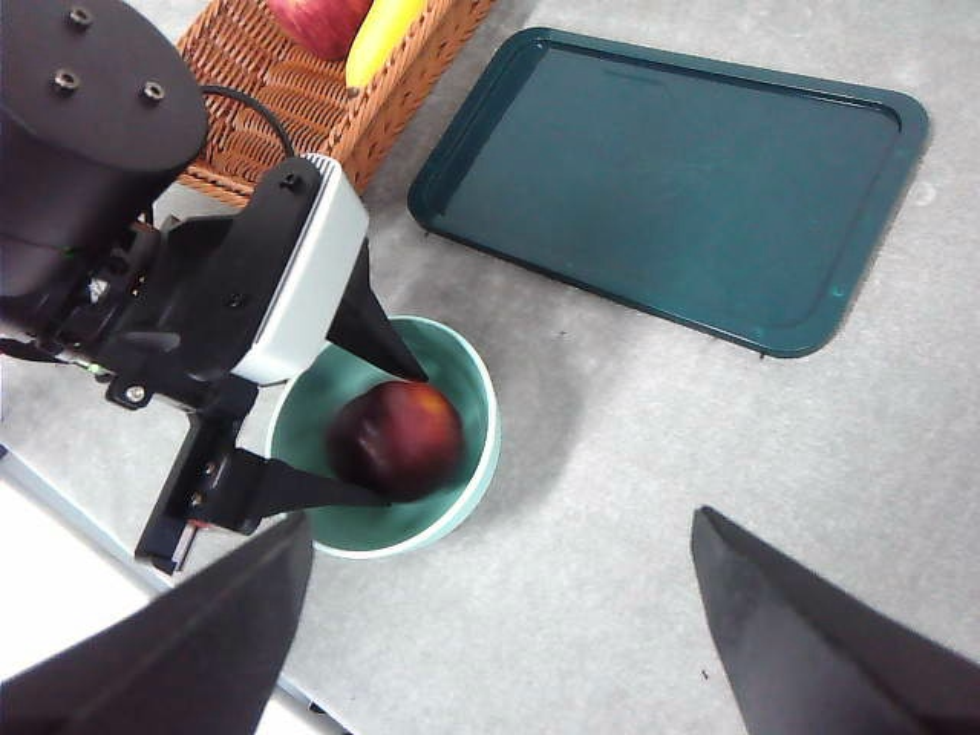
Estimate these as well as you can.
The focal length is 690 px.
> right or left: where does the green bowl located at (339, 375) have to go to get to the dark tray located at (712, 195)?
right
> In the image, to move the green bowl located at (339, 375) to the dark tray located at (712, 195), is the direction down or up?
up
